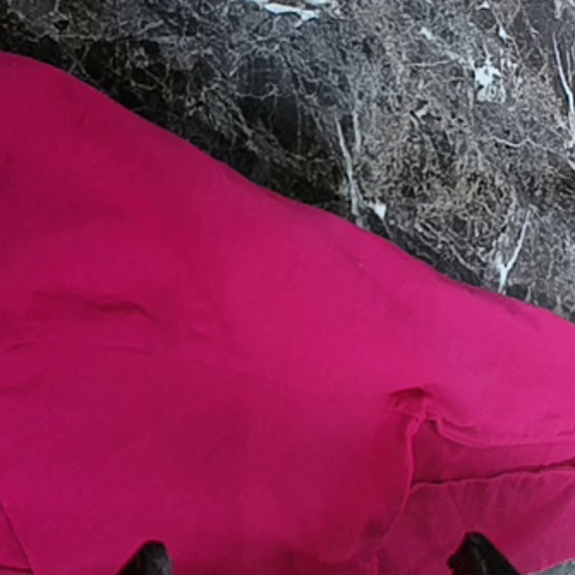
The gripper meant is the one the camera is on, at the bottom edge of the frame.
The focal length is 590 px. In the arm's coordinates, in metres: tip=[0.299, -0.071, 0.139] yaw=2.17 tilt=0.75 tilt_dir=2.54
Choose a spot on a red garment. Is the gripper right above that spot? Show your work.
Red garment: at (131, 347)
Going straight down, the gripper lands at: (81, 381)
Error right in the picture ≈ 0.019 m
Error up in the picture ≈ 0.007 m
Picture right, in the arm's axes = (cos(yaw), sin(yaw)) = (cos(2.17), sin(2.17)) = (-0.564, 0.826)
Picture up, in the arm's axes = (-sin(yaw), cos(yaw)) = (-0.826, -0.564)
Move = error right · picture right + error up · picture up = 0.019 · (-0.564, 0.826) + 0.007 · (-0.826, -0.564) = (-0.016, 0.012) m
Target = tip + move = (0.299, -0.071) + (-0.016, 0.012) = (0.283, -0.059) m
Length of the move = √((-0.016)² + 0.012²) = 0.02000 m
Lined up (within 0.02 m)? 0.02000 ≥ 0.02, so no
